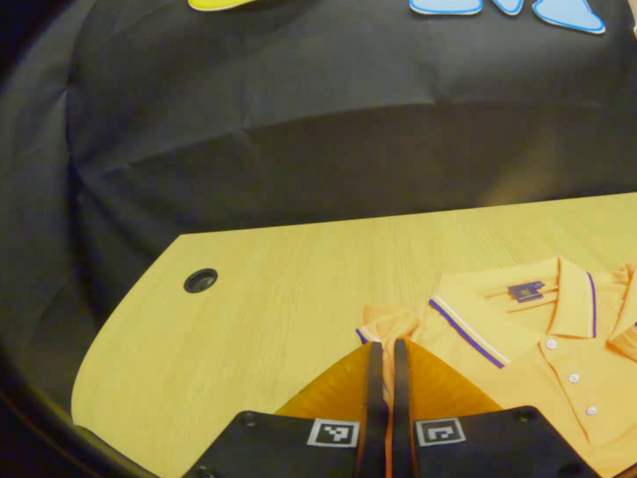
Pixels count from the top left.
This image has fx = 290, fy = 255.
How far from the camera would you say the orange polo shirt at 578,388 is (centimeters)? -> The z-distance from the camera to the orange polo shirt at 578,388 is 11 centimeters.
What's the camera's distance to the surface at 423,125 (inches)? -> The depth of the surface at 423,125 is 13 inches.
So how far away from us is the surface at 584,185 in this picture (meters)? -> The surface at 584,185 lies at roughly 0.33 meters from the camera.
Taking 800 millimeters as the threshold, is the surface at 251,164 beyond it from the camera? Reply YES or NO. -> NO
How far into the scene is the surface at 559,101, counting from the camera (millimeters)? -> The estimated depth of the surface at 559,101 from the camera is 254 millimeters.
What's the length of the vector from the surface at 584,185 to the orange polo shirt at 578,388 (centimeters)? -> The segment joining the surface at 584,185 and the orange polo shirt at 578,388 has a length of 44 centimeters.
